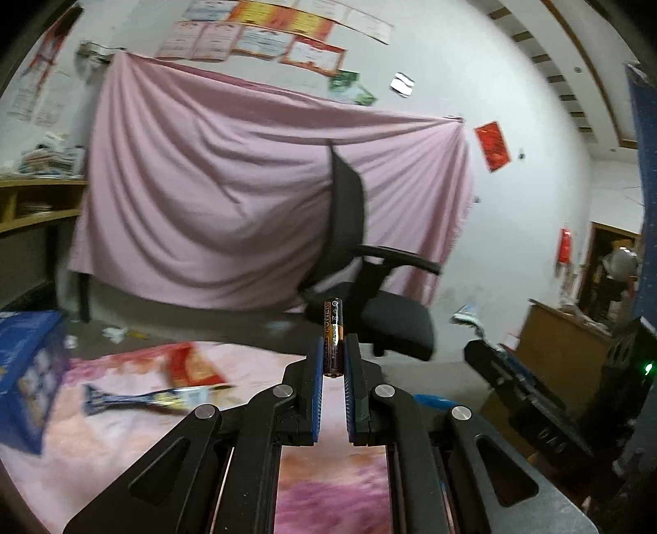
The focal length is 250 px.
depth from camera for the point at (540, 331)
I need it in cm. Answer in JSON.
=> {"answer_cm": 60.9}
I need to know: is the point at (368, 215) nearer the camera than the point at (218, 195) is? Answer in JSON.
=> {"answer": false}
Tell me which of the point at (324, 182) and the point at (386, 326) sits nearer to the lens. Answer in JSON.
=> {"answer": "point at (386, 326)"}
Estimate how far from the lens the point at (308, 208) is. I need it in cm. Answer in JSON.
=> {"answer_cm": 102.6}
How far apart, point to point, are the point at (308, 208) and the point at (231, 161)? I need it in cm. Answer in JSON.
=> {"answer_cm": 37.7}
